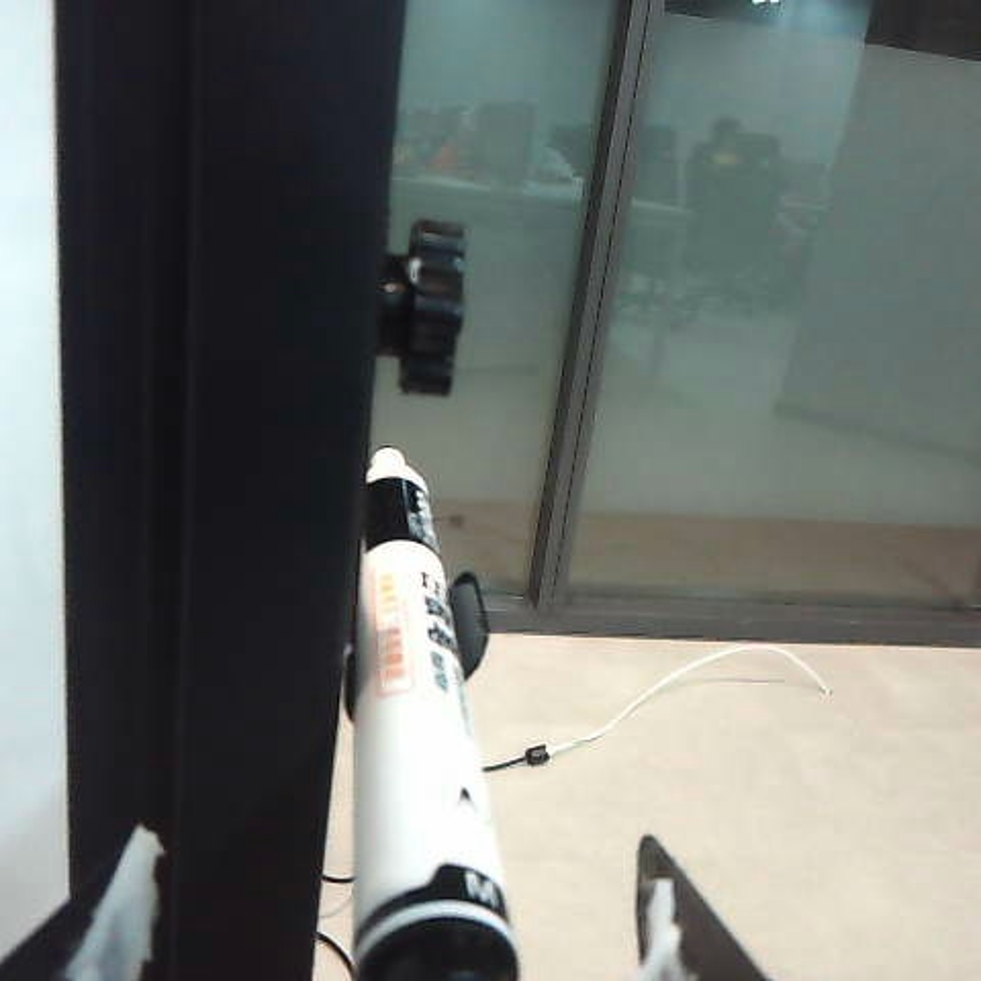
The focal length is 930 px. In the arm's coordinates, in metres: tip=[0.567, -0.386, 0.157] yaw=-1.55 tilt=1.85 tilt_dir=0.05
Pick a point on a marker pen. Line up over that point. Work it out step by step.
Marker pen: at (417, 697)
Where the gripper would land: (399, 849)
Offset right in the picture: about -0.001 m
Offset up in the picture: about 0.020 m
Picture right, in the arm's axes = (cos(yaw), sin(yaw)) = (cos(-1.55), sin(-1.55)) = (0.021, -1.000)
Picture up, in the arm's axes = (-sin(yaw), cos(yaw)) = (1.000, 0.021)
Move = offset right * picture right + offset up * picture up = -0.001 * (0.021, -1.000) + 0.020 * (1.000, 0.021) = (0.020, 0.001) m
Goal = tip + move = (0.567, -0.386) + (0.020, 0.001) = (0.587, -0.385) m
Length of the move = sqrt(0.020^2 + 0.001^2) = 0.02002 m
Lined up before the move (within 0.02 m)? 0.02002 >= 0.02, so no
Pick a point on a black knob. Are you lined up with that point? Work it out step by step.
Black knob: at (428, 307)
Where the gripper would land: (399, 849)
Offset right in the picture: about -0.005 m, after correcting for the viewing angle (in raw pixels, the point is right of the landing spot)
Offset up in the picture: about 0.030 m
Picture right, in the arm's axes = (cos(yaw), sin(yaw)) = (cos(-1.55), sin(-1.55)) = (0.021, -1.000)
Picture up, in the arm's axes = (-sin(yaw), cos(yaw)) = (1.000, 0.021)
Move = offset right * picture right + offset up * picture up = -0.005 * (0.021, -1.000) + 0.030 * (1.000, 0.021) = (0.030, 0.006) m
Goal = tip + move = (0.567, -0.386) + (0.030, 0.006) = (0.597, -0.380) m
Length of the move = sqrt(0.030^2 + 0.006^2) = 0.031 m
Lined up (within 0.02 m)? 0.031 >= 0.02, so no
